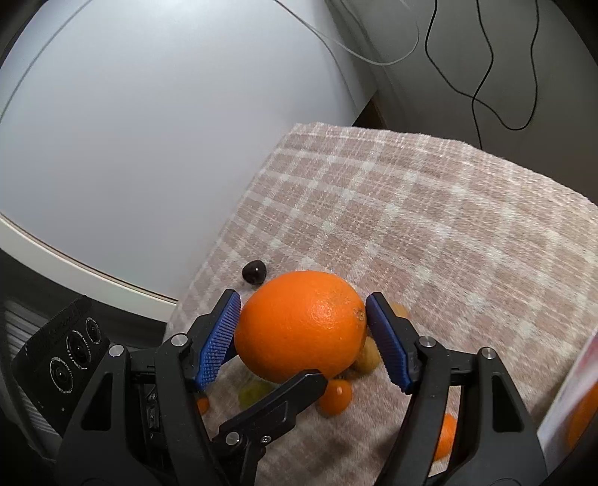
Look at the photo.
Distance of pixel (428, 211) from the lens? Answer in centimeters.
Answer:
roughly 17.0 centimeters
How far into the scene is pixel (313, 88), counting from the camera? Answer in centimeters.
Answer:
roughly 35.4 centimeters
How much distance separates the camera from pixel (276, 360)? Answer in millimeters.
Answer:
roughly 99 millimeters
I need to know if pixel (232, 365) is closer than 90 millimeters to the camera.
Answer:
no
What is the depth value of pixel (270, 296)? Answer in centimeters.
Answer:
roughly 11.2 centimeters
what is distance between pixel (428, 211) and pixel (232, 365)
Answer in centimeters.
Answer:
roughly 23.9 centimeters
